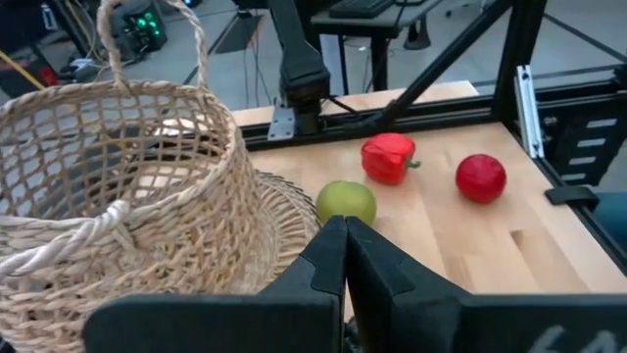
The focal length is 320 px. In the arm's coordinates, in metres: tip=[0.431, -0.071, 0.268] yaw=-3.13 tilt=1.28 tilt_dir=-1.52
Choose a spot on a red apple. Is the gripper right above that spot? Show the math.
Red apple: pixel (480, 176)
Spot straight below the gripper: below the image
Error right in the image ~ 0.186 m
Error up in the image ~ 0.267 m
Image right, in the arm's axes = (cos(yaw), sin(yaw)) = (cos(-3.13), sin(-3.13)) = (-1.000, -0.012)
Image up, in the arm's axes = (-sin(yaw), cos(yaw)) = (0.012, -1.000)
Move = error right * image right + error up * image up = 0.186 * (-1.000, -0.012) + 0.267 * (0.012, -1.000) = (-0.183, -0.269) m
Target = tip + move = (0.431, -0.071) + (-0.183, -0.269) = (0.248, -0.340) m
Length of the move = sqrt((-0.183)**2 + (-0.269)**2) = 0.325 m
Lined up (within 0.02 m)? 0.325 >= 0.02, so no
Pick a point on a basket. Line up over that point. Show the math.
Basket: pixel (108, 233)
Spot straight below the gripper: below the image
Error right in the image ~ -0.175 m
Error up in the image ~ 0.086 m
Image right, in the arm's axes = (cos(yaw), sin(yaw)) = (cos(-3.13), sin(-3.13)) = (-1.000, -0.012)
Image up, in the arm's axes = (-sin(yaw), cos(yaw)) = (0.012, -1.000)
Move = error right * image right + error up * image up = -0.175 * (-1.000, -0.012) + 0.086 * (0.012, -1.000) = (0.176, -0.084) m
Target = tip + move = (0.431, -0.071) + (0.176, -0.084) = (0.607, -0.155) m
Length of the move = sqrt(0.176**2 + (-0.084)**2) = 0.195 m
Lined up before the move (within 0.02 m)? 0.195 >= 0.02, so no
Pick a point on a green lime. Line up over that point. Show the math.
Green lime: pixel (345, 199)
Spot straight below the gripper: below the image
Error right in the image ~ 0.002 m
Error up in the image ~ 0.231 m
Image right, in the arm's axes = (cos(yaw), sin(yaw)) = (cos(-3.13), sin(-3.13)) = (-1.000, -0.012)
Image up, in the arm's axes = (-sin(yaw), cos(yaw)) = (0.012, -1.000)
Move = error right * image right + error up * image up = 0.002 * (-1.000, -0.012) + 0.231 * (0.012, -1.000) = (0.001, -0.231) m
Target = tip + move = (0.431, -0.071) + (0.001, -0.231) = (0.432, -0.302) m
Length of the move = sqrt(0.001**2 + (-0.231)**2) = 0.231 m
Lined up before the move (within 0.02 m)? 0.231 >= 0.02, so no
